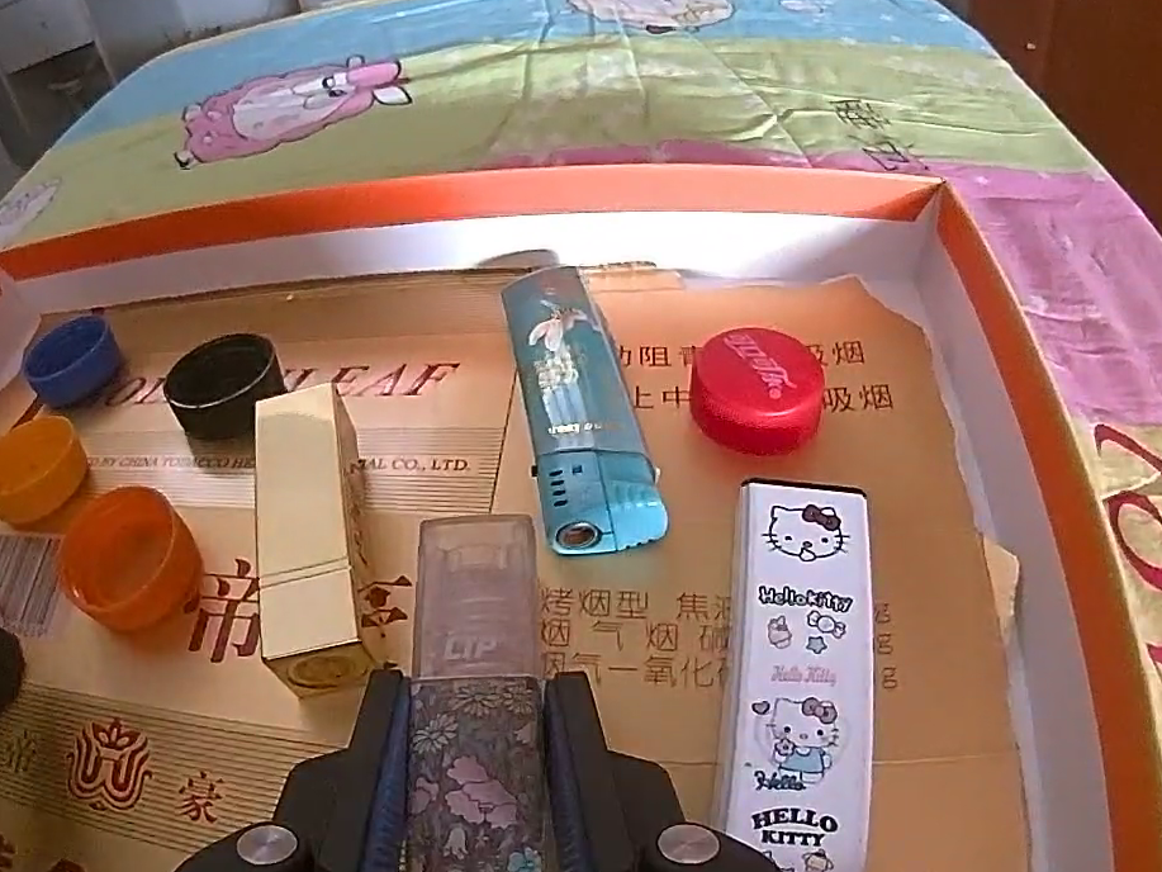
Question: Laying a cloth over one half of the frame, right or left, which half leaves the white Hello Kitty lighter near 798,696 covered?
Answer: right

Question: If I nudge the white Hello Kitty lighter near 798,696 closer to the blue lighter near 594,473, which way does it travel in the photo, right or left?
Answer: left

